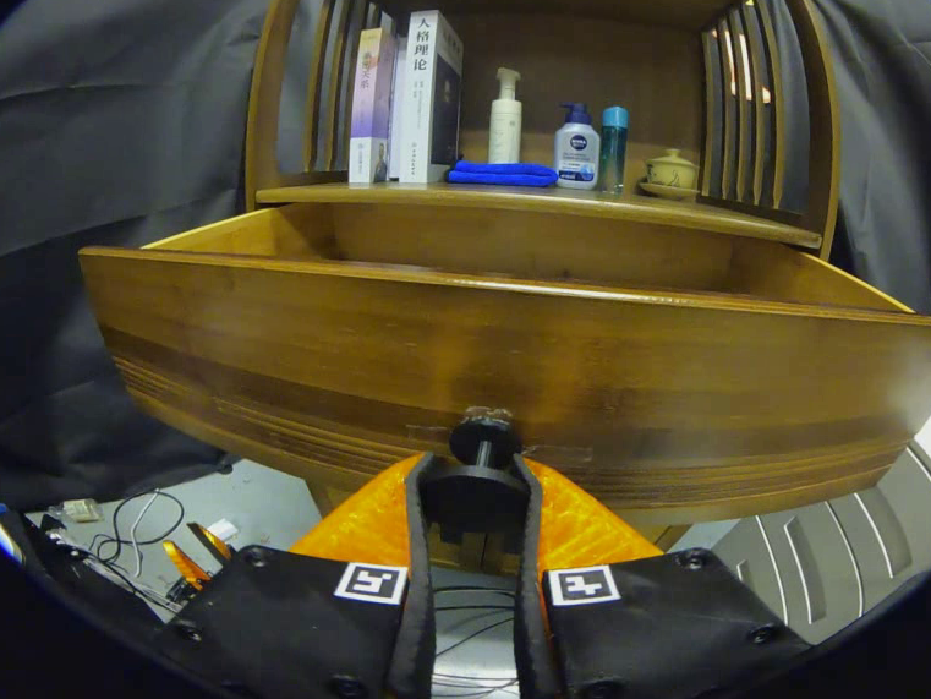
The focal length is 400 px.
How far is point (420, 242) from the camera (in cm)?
43.7
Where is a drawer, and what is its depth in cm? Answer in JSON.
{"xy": [524, 361], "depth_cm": 14.2}
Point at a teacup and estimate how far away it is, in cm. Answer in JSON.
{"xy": [672, 173], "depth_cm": 48.6}
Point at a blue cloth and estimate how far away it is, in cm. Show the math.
Pixel: (503, 175)
Edges: (448, 172), (557, 176)
Apparent span = √((557 - 448)² + (176 - 172)²) = 109 px
True span ≈ 13.3 cm
Depth = focal length × true span / apparent span = 400 × 13.3 / 109 = 48.8 cm
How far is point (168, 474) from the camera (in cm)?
72.6
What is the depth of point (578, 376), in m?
0.142
